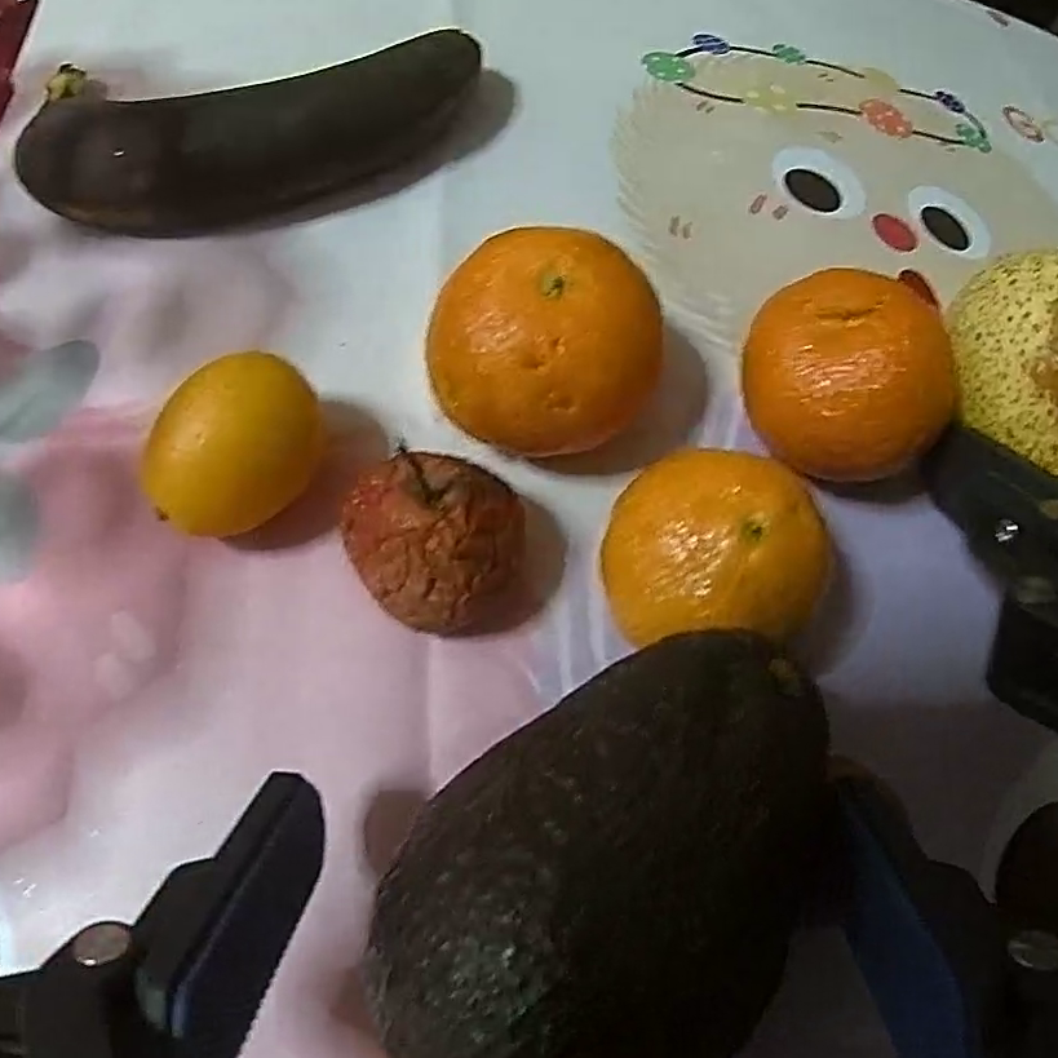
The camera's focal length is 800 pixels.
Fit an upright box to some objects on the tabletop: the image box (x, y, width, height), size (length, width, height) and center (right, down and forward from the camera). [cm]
1. wrinkled red fruit: [340, 451, 184, 183], [3.1, 2.6, 2.7], [-1.7, 0.5, 14.0] cm

